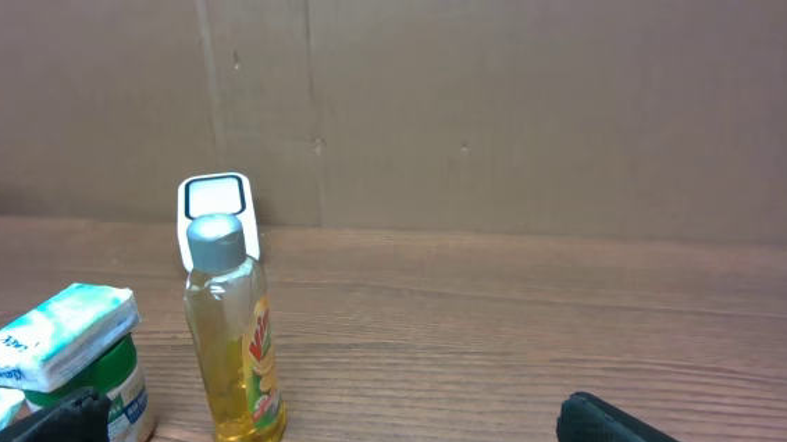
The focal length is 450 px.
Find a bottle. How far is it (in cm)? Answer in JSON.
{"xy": [227, 299], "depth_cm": 25.1}
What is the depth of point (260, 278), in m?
0.268
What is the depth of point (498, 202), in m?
0.590
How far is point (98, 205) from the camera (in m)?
0.733
